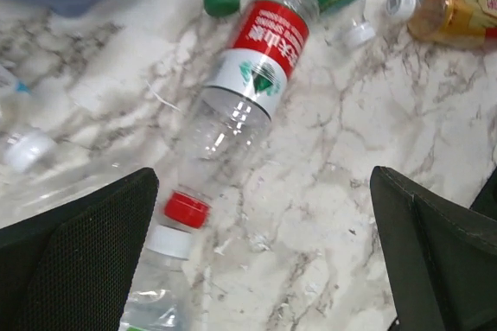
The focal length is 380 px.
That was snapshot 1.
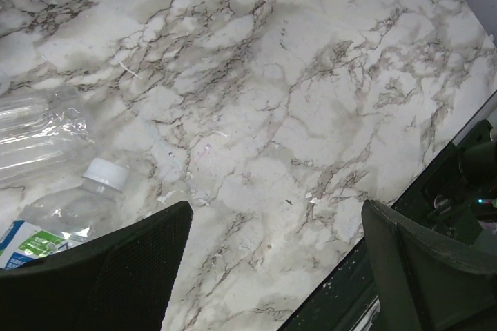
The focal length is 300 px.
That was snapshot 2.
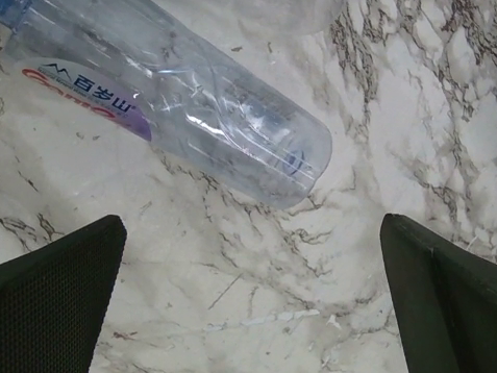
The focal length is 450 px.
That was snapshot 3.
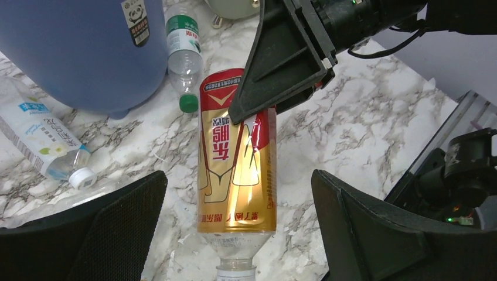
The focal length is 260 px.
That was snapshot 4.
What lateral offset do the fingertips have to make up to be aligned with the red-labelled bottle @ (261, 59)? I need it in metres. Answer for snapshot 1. left by 0.007 m
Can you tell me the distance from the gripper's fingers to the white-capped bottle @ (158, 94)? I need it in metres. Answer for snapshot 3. around 0.079 m
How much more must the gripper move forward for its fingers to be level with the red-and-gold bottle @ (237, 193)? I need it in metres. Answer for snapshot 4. around 0.011 m
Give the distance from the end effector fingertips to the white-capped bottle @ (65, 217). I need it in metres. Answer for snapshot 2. around 0.164 m
